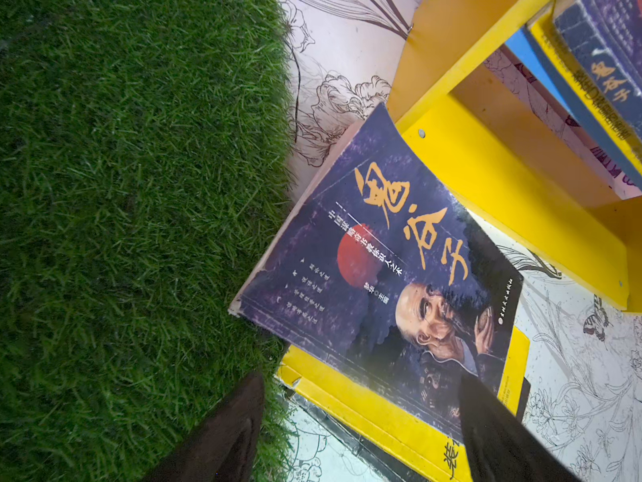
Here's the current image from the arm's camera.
Q: If you traced a finger across the picture starting from its right side, would it hit the yellow book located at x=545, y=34 after the turf?
[A] no
[B] yes
A: [A]
Q: Which piece, right or left, would the turf land in if the picture were sliced top to bottom at a point between the yellow book and the turf?
[A] left
[B] right
A: [A]
